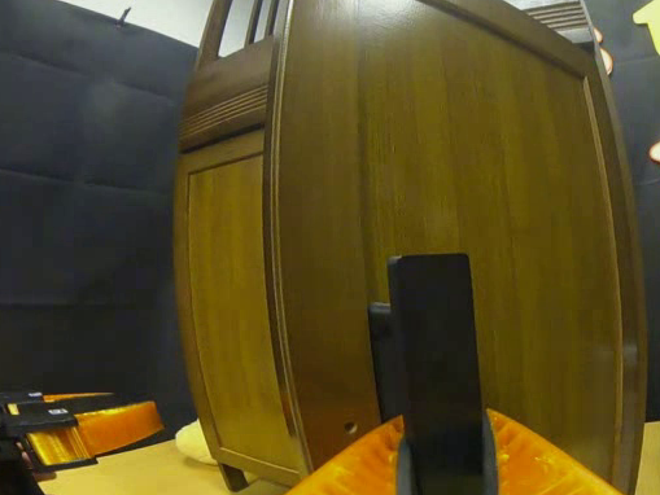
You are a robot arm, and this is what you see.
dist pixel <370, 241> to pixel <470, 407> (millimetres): 87
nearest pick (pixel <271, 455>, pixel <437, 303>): pixel <437, 303>
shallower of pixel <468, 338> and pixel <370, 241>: pixel <468, 338>
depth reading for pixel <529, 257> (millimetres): 225
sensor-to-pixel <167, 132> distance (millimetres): 1401
